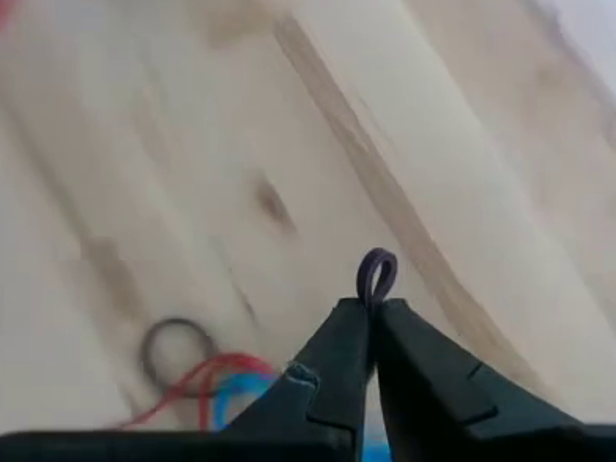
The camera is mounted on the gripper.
Along the camera's viewing axis, the spot at 416,183 is 21 cm out.
The real-world distance between the spot at 601,180 and the spot at 463,152 is approximately 6 cm.
The photo places the spot at 601,180 at a depth of 21 cm.
The spot at 574,253 appears at a camera distance of 20 cm.
Taking depth into account, the spot at 574,253 and the spot at 79,48 are 22 cm apart.
The spot at 574,242 is at a depth of 20 cm.
The range from the camera to the spot at 79,48 is 22 cm.
